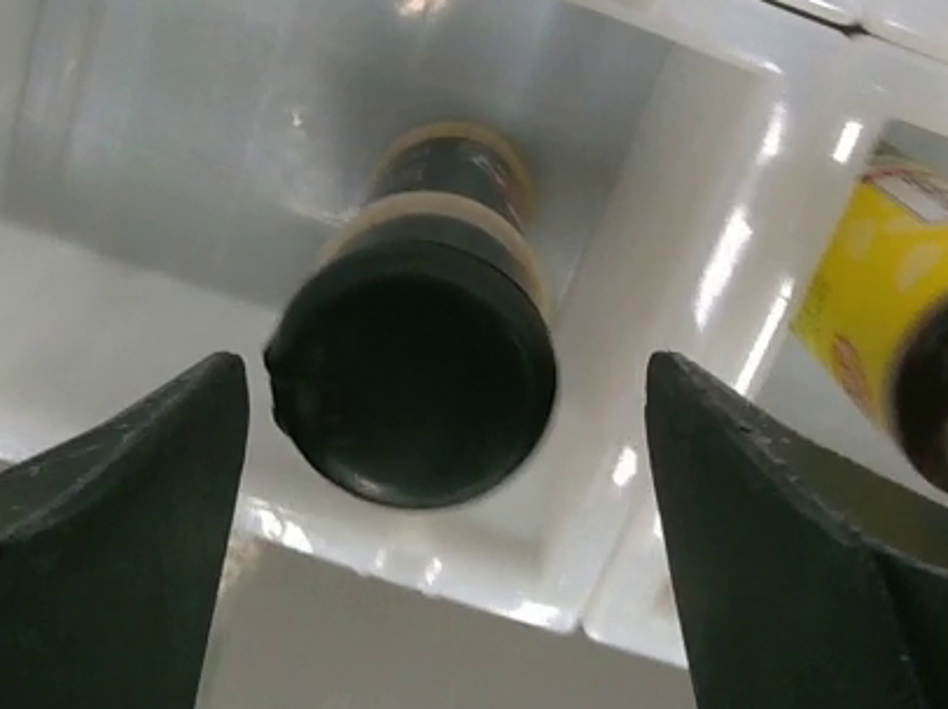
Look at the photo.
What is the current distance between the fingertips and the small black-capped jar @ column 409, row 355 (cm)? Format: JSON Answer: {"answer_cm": 2.5}
